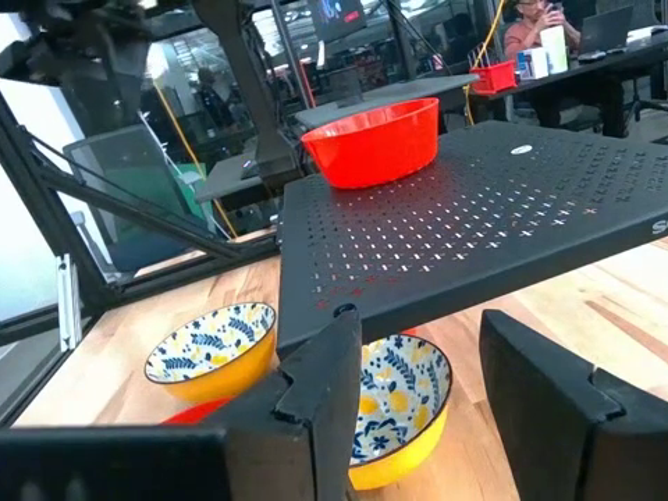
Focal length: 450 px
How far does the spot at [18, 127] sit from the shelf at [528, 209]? about 73.6 cm
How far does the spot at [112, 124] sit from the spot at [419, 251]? about 32.4 cm
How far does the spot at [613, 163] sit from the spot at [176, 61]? about 320.4 cm
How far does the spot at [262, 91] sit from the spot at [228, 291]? about 29.6 cm
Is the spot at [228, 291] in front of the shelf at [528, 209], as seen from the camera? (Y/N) N
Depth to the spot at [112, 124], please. about 41.3 cm
